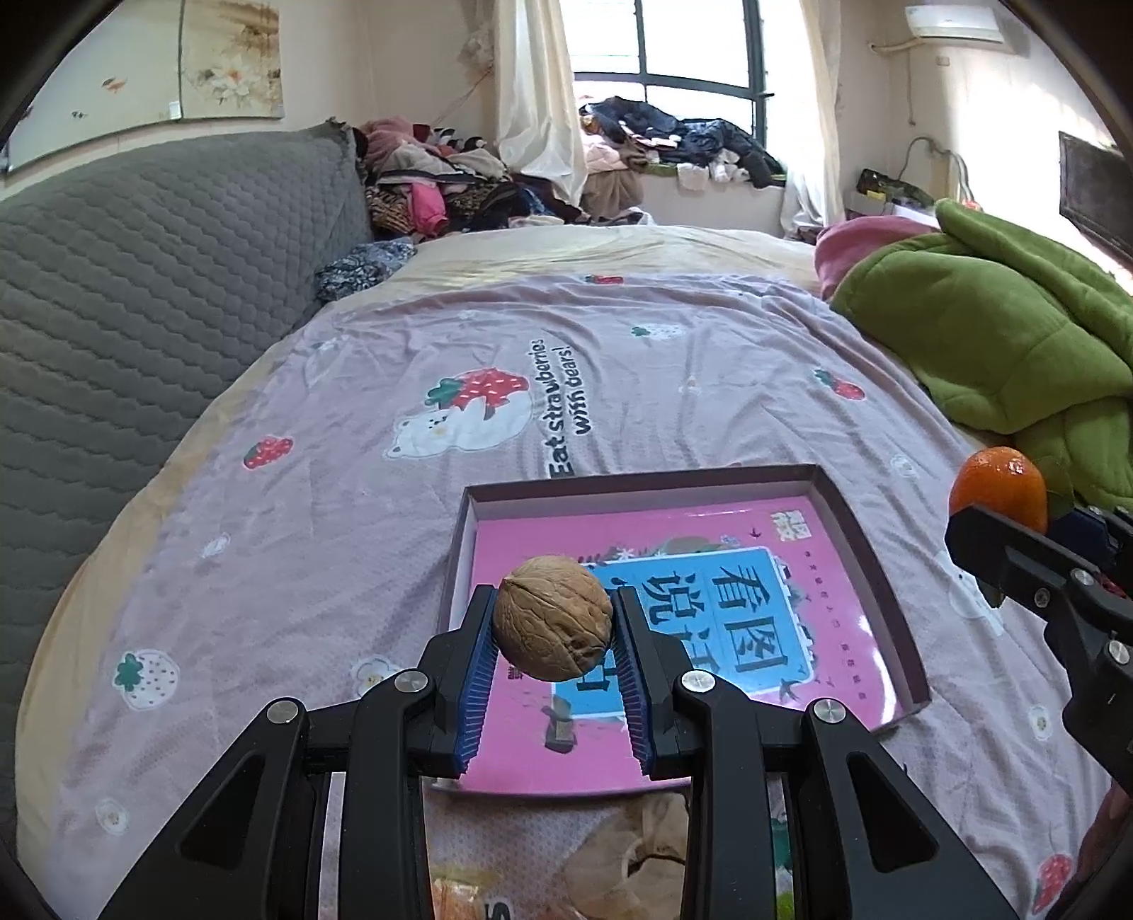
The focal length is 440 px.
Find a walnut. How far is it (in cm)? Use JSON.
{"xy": [552, 617], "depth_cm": 9.7}
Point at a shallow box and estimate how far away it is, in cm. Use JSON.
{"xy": [852, 543], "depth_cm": 28.0}
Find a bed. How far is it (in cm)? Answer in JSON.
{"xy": [355, 395], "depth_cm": 49.9}
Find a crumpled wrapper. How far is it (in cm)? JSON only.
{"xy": [636, 848], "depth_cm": 14.2}
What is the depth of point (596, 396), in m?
0.462
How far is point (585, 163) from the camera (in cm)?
184.3
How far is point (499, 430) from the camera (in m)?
0.427
